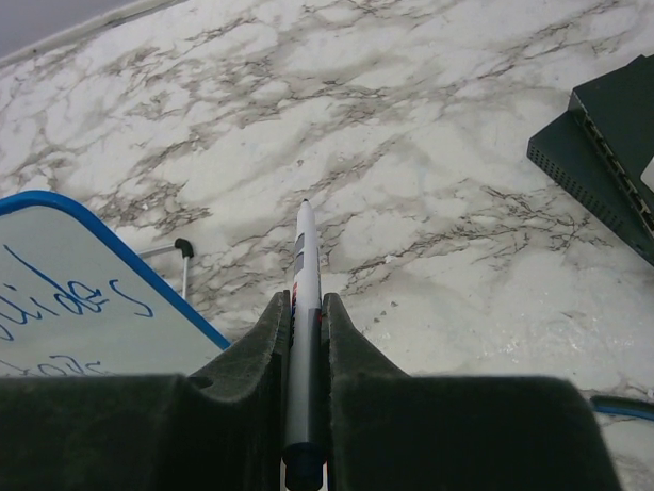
How far is the surface at (463, 315) from me, looking through this camera in metres? Number only.
0.305
How far does the camera sit from the surface at (630, 394) in metres? Number only.
0.255
please estimate depth for the surface at (635, 199)
Answer in metres. Number only.
0.257
In this image, is the surface at (407, 100) over 0.7 meters away from the camera? Write 1 for yes and 0 for no.
0
the depth at the surface at (464, 283) in metres? Number only.
0.312
What distance is there between the surface at (635, 199) and the surface at (630, 394) in metres? Number only.
0.122
